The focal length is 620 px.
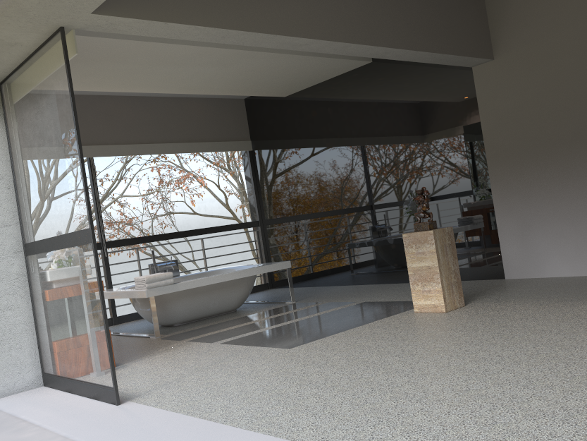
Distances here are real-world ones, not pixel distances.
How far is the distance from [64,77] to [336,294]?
4.16 m

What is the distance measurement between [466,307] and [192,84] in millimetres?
4203

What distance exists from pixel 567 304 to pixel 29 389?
410cm

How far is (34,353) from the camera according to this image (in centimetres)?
468

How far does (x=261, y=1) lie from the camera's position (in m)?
4.53

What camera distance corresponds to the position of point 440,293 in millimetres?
5242

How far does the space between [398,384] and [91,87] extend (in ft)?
17.1

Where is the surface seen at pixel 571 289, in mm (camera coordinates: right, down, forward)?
(2410, 598, 5432)

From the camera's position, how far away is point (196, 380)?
13.5 ft

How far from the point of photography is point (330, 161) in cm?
851

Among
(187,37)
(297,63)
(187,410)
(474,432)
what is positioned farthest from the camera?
(297,63)

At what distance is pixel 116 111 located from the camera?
8.33 m

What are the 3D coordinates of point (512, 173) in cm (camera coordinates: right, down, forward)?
(229, -49, 655)

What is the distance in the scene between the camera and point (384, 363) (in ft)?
12.5

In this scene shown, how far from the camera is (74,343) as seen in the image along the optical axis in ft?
9.31

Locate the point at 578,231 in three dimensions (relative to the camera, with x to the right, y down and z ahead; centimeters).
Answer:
(278, 10, 610)

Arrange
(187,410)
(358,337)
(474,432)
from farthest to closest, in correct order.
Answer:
(358,337) → (187,410) → (474,432)

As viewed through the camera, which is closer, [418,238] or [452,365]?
[452,365]

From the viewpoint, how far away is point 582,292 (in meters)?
5.21

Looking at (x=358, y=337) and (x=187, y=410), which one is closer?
(x=187, y=410)

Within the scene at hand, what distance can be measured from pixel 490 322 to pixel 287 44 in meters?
2.60

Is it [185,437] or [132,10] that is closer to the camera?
[185,437]

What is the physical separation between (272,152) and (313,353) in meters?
5.41
